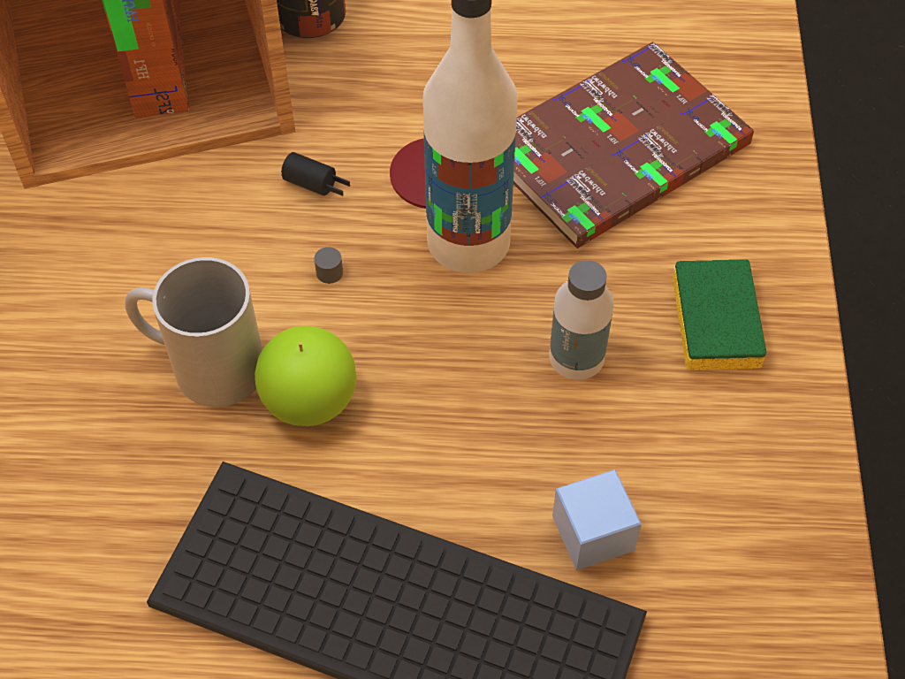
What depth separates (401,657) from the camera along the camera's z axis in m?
1.018

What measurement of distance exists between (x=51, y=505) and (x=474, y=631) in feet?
1.173

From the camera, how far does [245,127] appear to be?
51.56 inches

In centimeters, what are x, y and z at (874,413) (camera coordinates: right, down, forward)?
(67.4, 11.8, 219.1)

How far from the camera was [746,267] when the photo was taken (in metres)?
1.203

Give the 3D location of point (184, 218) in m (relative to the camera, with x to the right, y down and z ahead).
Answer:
(-0.247, -0.111, 1.266)

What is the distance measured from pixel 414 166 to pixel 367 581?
0.427 meters

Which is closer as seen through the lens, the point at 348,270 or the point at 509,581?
the point at 509,581

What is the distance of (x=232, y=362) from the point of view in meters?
1.108

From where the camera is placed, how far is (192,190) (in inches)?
50.57

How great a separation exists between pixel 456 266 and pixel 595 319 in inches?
6.92

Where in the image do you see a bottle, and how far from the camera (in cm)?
(581,322), 109.8 cm

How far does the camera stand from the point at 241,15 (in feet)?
4.573

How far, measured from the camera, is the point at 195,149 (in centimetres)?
130.7

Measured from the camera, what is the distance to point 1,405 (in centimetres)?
115.6

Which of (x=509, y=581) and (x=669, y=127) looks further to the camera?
(x=669, y=127)

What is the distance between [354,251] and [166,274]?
0.672 ft

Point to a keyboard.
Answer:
(379, 594)

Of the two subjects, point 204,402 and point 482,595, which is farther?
point 204,402
